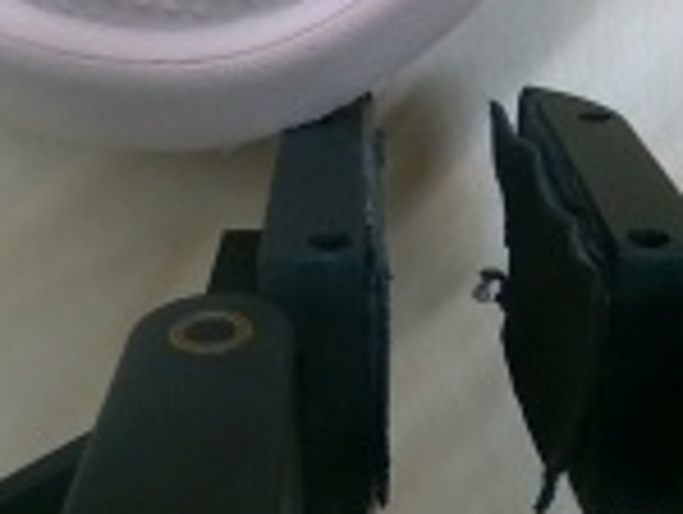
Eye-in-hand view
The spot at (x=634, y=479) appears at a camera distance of 8.4 centimetres.
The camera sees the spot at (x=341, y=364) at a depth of 7.8 centimetres.
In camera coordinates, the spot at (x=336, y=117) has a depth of 9.3 centimetres.
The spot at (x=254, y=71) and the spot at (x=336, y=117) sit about 1.0 centimetres from each other.
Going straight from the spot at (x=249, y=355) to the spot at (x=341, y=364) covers 0.9 centimetres.
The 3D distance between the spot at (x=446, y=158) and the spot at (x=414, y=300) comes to 1.7 centimetres.
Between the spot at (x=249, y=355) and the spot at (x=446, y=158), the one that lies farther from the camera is the spot at (x=446, y=158).
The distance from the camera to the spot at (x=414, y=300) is 12.0 centimetres.
